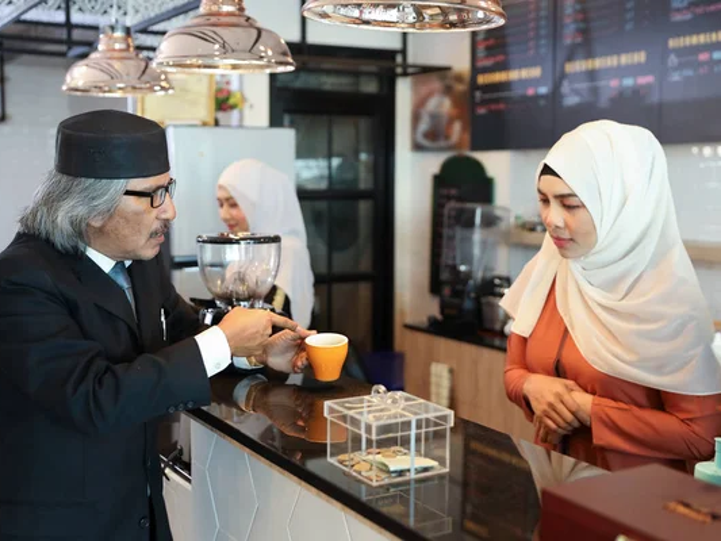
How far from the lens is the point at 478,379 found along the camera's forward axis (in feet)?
15.0

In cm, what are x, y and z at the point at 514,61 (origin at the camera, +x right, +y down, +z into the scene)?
(84, -114, 497)

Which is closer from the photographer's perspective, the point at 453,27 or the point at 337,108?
the point at 453,27

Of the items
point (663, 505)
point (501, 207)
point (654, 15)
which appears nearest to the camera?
point (663, 505)

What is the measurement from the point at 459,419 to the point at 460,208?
11.4ft

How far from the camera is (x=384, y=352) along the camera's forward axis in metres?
5.90

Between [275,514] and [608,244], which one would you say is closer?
[275,514]

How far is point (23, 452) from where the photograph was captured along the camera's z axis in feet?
5.59

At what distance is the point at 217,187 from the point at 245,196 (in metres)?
0.42

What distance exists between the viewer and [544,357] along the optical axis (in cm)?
235

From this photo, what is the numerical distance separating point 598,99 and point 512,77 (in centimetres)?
68

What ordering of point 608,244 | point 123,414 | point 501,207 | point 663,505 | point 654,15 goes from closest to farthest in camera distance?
1. point 663,505
2. point 123,414
3. point 608,244
4. point 654,15
5. point 501,207

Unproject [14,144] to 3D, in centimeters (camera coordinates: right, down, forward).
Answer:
(-285, -104, 738)

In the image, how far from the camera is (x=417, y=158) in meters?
5.93

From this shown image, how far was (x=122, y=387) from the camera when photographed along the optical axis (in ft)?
5.23

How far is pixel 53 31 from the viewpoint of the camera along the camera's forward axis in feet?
19.0

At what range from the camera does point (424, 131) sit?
5.78 meters

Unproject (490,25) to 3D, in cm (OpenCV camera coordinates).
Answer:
(25, -48, 176)

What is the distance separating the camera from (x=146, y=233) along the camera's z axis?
5.78ft

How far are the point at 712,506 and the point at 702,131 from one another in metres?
3.11

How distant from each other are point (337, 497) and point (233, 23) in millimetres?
1274

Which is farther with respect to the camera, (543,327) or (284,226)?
(284,226)

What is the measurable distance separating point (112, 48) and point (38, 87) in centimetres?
471
